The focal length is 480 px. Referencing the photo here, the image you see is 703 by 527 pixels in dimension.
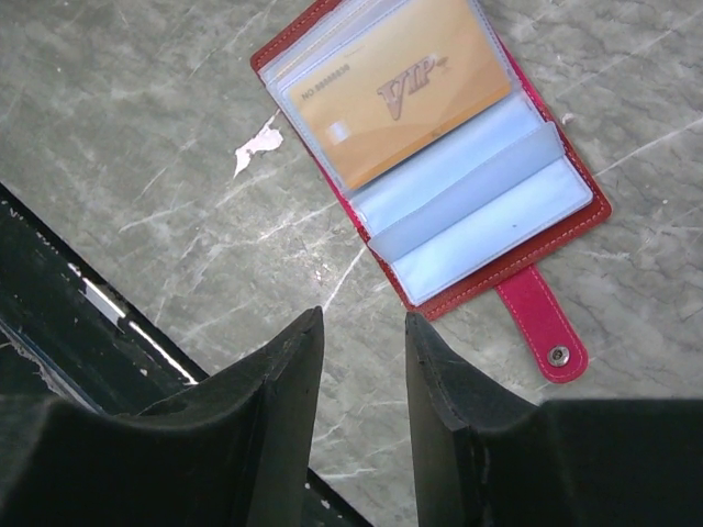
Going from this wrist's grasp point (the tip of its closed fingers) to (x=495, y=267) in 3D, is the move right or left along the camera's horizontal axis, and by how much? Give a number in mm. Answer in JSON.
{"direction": "right", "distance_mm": 65}

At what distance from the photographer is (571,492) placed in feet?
0.094

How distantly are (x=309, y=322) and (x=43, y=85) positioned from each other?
0.258 m

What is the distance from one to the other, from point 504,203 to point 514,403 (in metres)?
0.151

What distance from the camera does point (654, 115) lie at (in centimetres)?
19.9

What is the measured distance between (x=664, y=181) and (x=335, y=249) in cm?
15.6

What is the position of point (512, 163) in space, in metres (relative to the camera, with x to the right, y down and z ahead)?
(0.072, -0.045, 0.209)

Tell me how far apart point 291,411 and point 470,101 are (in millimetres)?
162

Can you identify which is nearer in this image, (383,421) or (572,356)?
(572,356)

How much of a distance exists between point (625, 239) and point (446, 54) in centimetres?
11.5

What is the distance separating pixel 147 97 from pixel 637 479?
0.957ft

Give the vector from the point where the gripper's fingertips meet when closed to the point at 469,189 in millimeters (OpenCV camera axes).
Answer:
(51, -52, 66)

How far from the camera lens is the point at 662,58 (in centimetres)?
19.5

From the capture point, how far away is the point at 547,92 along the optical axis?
0.689ft

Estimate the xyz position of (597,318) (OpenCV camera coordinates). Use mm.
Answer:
(115, 26, 216)

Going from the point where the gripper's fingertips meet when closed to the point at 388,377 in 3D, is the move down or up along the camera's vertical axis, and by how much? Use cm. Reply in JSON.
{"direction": "down", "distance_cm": 4.1}

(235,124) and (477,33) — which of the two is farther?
(235,124)

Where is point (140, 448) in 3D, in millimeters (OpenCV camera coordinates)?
(-19, 17, 44)

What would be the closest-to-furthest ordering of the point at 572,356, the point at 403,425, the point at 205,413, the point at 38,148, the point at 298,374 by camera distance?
the point at 205,413 → the point at 298,374 → the point at 572,356 → the point at 403,425 → the point at 38,148

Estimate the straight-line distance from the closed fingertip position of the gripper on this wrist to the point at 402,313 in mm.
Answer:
96

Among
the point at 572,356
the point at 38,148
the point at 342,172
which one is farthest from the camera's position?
the point at 38,148

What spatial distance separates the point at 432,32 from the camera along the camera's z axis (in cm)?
20.0

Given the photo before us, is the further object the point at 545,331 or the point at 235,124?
the point at 235,124

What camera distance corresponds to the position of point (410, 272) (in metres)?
0.230

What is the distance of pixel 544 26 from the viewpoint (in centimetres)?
20.7

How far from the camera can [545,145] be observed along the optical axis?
0.668 feet

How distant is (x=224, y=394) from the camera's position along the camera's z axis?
8.3cm
